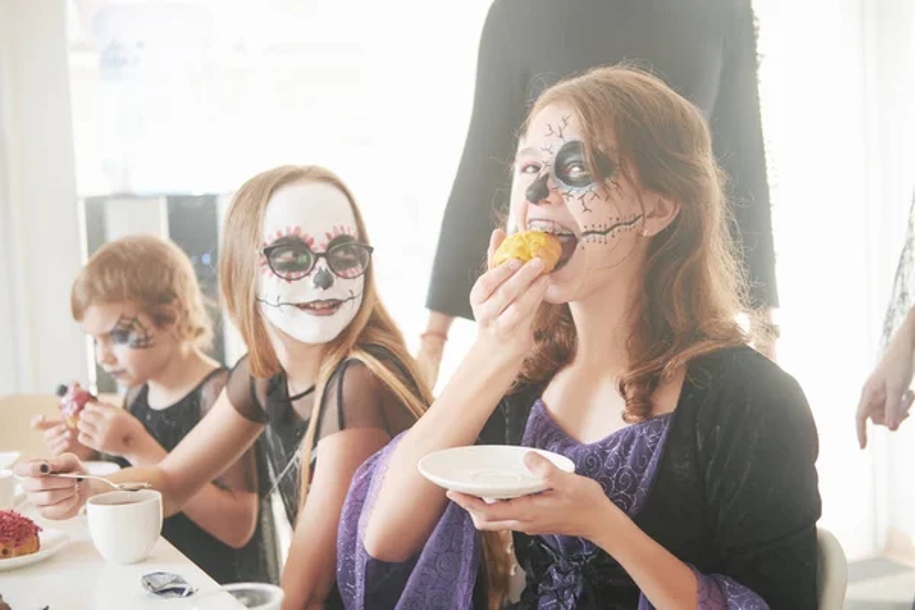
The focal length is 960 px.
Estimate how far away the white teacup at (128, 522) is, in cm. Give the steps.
Edges: (86, 525), (163, 525)
Real span parallel to the image plane ≈ 11.3 cm
Span in pixels = 163 − 86 = 77 px
Distance from the camera = focal length × real span / span in pixels = 960 × 11.3 / 77 = 140.9 cm
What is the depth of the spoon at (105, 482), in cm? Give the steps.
Edges: (48, 474), (152, 489)
Real span parallel to the image plane ≈ 18.1 cm
Span in pixels = √((152 − 48)² + (489 − 474)²) = 105 px
Distance from the camera = focal length × real span / span in pixels = 960 × 18.1 / 105 = 165.5 cm
